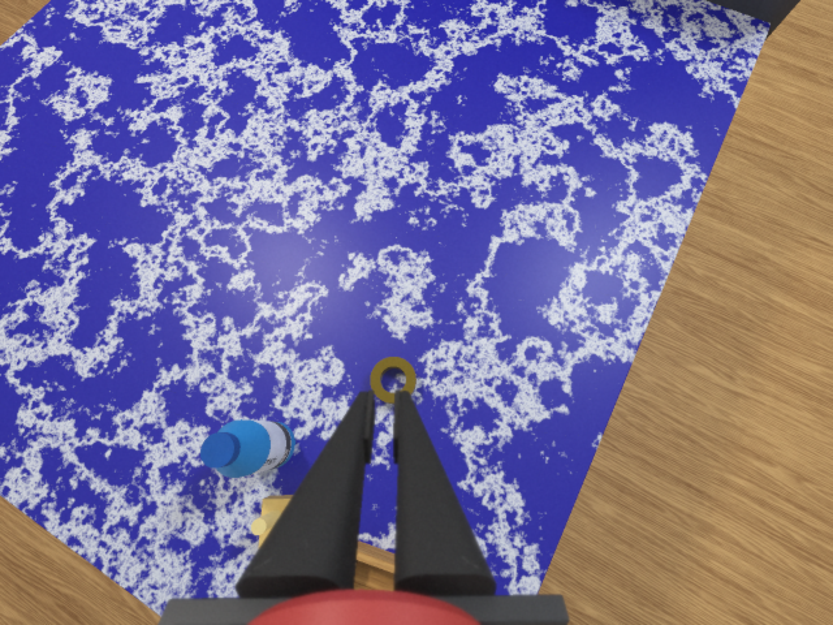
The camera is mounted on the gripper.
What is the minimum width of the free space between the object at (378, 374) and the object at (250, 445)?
Roughly 110 mm.
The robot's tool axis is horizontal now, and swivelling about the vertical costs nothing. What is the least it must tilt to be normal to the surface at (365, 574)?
Roughly 90°.
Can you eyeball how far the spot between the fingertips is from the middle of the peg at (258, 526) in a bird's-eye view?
Roughly 180 mm.
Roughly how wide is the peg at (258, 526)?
Roughly 15 mm.
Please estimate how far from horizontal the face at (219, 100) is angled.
Roughly 0°.
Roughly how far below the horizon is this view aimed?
Roughly 73°.
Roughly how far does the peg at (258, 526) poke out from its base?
Roughly 46 mm.
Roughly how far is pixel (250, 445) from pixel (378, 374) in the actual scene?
Roughly 164 mm.
